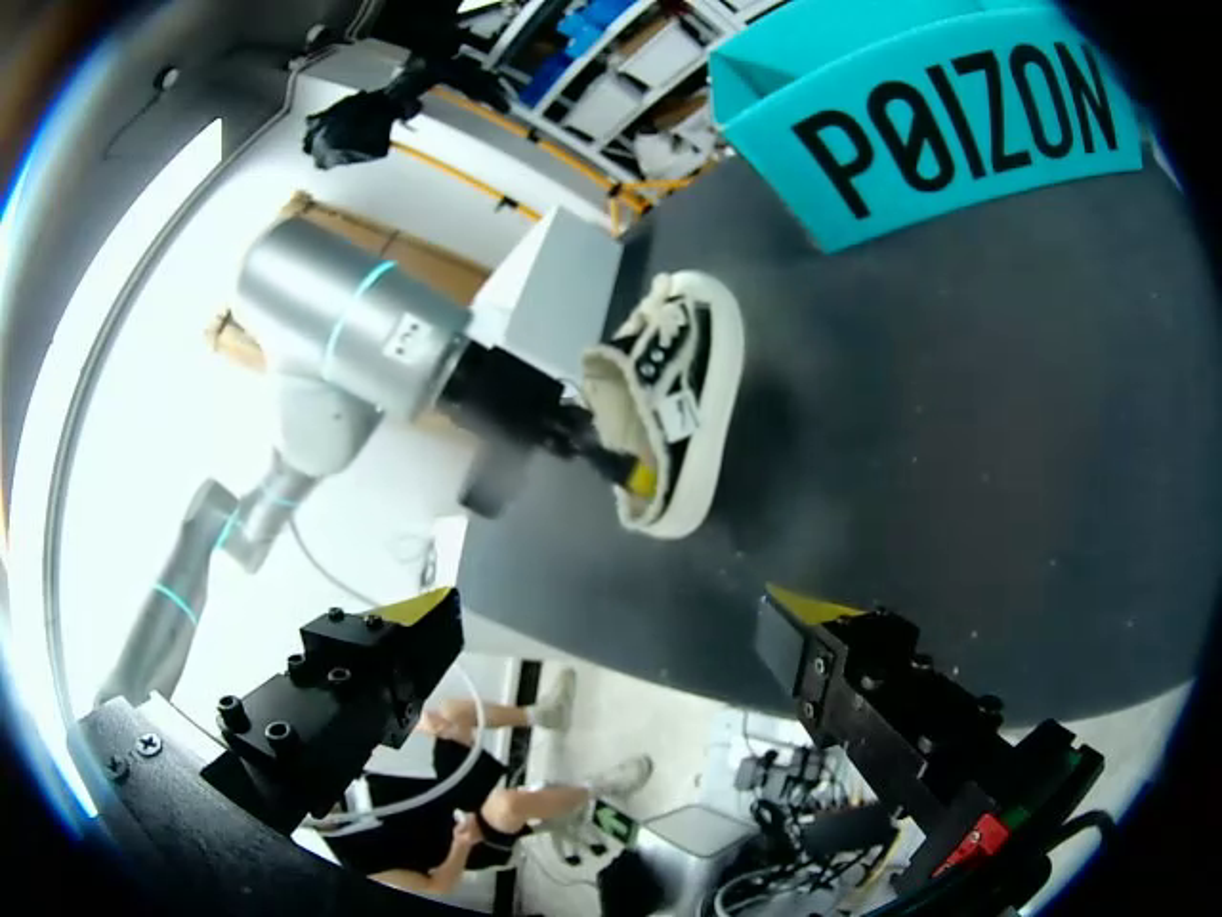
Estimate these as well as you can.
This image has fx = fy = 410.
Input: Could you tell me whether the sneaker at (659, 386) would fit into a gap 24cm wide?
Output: Yes.
